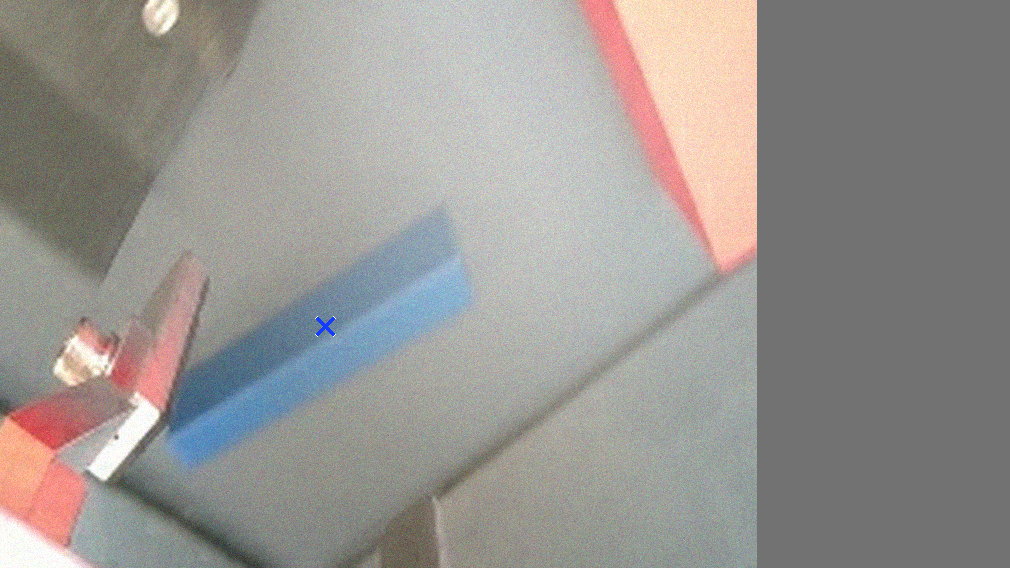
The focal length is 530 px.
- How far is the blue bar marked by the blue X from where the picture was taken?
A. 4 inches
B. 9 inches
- B
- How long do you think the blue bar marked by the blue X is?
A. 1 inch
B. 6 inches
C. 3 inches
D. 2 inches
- B
